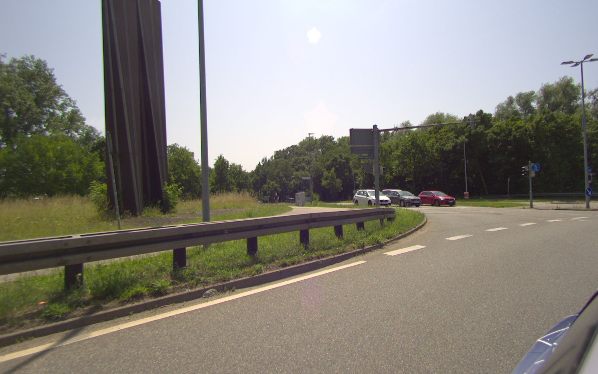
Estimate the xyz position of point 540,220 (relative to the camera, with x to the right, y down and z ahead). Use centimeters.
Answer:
(1025, 138, 1382)

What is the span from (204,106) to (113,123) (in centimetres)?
1142

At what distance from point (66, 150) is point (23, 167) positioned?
18.0ft

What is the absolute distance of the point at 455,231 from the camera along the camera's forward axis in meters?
10.1

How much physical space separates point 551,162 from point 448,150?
1242 cm

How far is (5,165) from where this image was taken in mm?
41164

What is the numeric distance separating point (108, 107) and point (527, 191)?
50862 millimetres

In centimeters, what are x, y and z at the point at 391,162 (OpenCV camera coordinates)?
(1658, -417, 5764)

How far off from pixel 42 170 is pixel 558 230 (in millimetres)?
52822

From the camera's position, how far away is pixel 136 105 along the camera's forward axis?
1578 centimetres

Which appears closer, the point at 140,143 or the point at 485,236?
the point at 485,236

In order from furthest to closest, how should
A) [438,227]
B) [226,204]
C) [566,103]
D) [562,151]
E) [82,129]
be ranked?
[82,129] → [566,103] → [562,151] → [226,204] → [438,227]

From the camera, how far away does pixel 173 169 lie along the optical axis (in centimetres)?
6756

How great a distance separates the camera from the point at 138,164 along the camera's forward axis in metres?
15.6

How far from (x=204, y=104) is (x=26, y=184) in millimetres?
49316

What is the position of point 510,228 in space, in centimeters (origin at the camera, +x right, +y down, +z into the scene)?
(717, 136, 1103)

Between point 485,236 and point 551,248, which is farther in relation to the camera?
point 485,236

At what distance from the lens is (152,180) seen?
1735 cm

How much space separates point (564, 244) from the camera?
318 inches

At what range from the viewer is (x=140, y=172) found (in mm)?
17428

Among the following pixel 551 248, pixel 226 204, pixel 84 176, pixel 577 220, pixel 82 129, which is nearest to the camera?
pixel 551 248

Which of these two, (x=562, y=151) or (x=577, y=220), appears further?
(x=562, y=151)

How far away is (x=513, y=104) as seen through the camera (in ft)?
201
